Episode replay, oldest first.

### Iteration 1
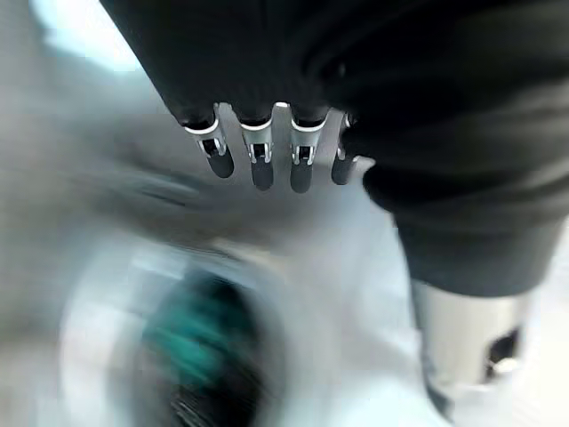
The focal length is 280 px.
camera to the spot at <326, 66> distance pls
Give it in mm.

66

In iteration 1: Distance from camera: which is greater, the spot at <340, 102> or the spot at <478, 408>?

spot at <478, 408>

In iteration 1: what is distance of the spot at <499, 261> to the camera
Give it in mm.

61


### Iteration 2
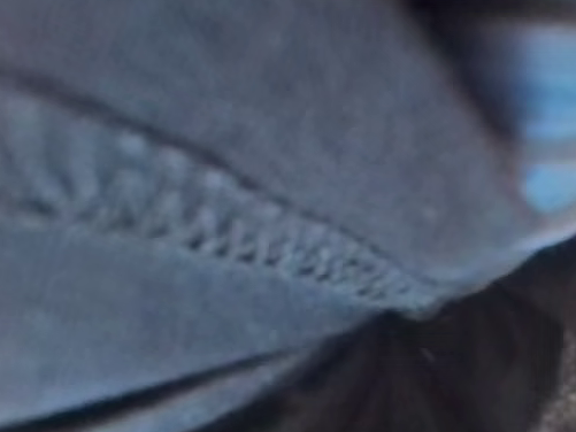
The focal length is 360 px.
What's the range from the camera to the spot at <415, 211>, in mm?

70

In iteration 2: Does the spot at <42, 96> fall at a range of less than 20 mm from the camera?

No.

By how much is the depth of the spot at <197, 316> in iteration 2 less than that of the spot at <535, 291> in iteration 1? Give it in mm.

131

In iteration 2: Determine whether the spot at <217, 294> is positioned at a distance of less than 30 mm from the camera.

No.

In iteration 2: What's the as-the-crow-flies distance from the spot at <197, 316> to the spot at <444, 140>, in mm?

55

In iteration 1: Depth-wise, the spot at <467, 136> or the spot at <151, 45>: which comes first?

spot at <467, 136>

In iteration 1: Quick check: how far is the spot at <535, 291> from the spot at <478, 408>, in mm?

91

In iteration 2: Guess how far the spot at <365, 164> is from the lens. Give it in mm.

63

